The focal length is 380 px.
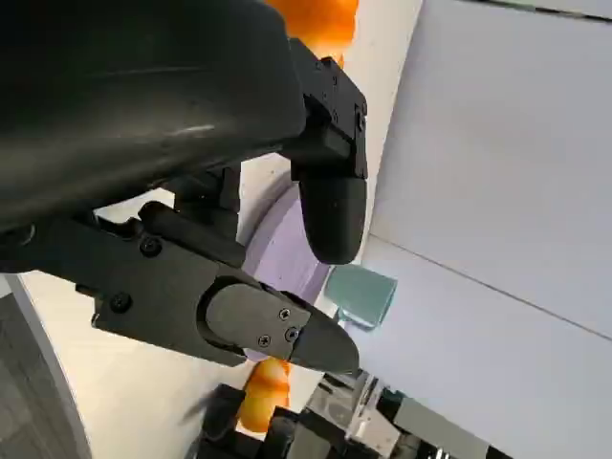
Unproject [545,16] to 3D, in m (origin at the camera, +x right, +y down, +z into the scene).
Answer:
(0.288, -0.265, 0.457)

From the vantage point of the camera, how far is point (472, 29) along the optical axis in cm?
50.1

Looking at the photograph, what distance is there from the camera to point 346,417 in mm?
3067

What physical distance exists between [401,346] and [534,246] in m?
0.38

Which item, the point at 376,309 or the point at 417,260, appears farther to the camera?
the point at 417,260

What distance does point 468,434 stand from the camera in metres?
1.45

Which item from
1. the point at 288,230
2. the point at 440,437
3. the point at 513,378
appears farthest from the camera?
the point at 440,437

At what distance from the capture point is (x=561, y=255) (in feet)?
1.82

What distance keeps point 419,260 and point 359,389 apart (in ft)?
3.82

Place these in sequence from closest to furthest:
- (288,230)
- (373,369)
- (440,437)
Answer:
(288,230), (373,369), (440,437)

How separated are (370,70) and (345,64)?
82 mm

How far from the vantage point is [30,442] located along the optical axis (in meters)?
1.05

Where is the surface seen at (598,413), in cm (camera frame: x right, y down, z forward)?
(48.8, 31.2, 63.3)

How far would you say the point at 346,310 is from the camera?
61.4 cm

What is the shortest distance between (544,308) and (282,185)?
1.672ft

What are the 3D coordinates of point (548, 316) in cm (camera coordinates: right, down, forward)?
(38.6, 14.1, 60.7)

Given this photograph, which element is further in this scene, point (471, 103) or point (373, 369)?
point (373, 369)

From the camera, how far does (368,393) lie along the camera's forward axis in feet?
5.81

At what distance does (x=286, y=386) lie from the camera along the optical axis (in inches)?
17.77

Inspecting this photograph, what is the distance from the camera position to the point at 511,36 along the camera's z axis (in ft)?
1.58

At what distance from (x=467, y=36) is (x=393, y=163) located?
21.8 centimetres

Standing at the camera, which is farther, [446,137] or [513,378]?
[513,378]

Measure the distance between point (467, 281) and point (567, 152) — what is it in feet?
0.87
